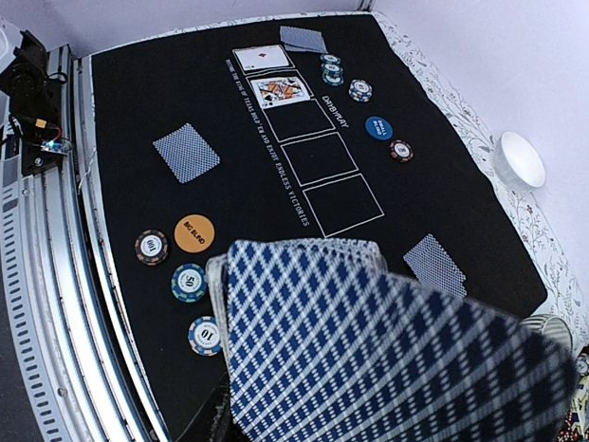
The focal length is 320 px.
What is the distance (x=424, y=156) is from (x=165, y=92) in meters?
0.430

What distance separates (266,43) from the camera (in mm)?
545

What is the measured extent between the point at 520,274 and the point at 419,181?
0.773 feet

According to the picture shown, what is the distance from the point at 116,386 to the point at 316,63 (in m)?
0.588

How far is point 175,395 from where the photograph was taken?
294 millimetres

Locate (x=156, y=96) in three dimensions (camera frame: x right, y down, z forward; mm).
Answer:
(-215, -194, 448)

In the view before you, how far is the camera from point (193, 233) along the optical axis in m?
0.371

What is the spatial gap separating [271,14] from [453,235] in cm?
62.1

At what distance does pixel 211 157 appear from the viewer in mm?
416

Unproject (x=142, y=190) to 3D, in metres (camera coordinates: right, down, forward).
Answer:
(-0.194, -0.039, 0.382)

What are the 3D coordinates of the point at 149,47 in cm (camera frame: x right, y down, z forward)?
(-26.5, -31.5, 49.0)

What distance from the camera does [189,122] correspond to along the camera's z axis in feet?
1.433

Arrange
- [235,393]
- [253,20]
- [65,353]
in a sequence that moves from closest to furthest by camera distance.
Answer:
[235,393] → [65,353] → [253,20]

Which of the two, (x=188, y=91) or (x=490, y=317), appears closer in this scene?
(x=490, y=317)

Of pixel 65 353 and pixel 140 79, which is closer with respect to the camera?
pixel 65 353

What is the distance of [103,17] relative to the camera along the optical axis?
474 millimetres

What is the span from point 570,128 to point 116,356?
0.763 metres

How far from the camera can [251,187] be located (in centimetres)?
41.3

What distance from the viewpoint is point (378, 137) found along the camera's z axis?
49.2cm

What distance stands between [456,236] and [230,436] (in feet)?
1.518

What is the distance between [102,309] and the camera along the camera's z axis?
0.323m

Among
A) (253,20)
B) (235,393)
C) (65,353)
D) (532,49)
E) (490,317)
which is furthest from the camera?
(253,20)

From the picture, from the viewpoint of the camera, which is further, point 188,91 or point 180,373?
point 188,91
